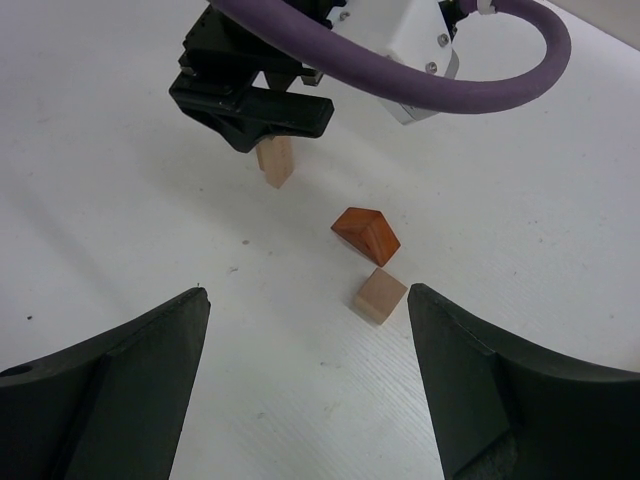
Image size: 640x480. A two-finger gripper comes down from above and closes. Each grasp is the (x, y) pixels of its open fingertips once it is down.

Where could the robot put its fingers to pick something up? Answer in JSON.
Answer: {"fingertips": [[336, 260], [393, 209]]}

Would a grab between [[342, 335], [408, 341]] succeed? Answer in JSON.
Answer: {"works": false, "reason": "slips"}

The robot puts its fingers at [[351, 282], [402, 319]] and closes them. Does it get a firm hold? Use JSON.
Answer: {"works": true}

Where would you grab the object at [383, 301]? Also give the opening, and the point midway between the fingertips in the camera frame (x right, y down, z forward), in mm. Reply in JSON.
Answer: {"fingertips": [[352, 281], [403, 317]], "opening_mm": 51, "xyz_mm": [46, 47, 329]}

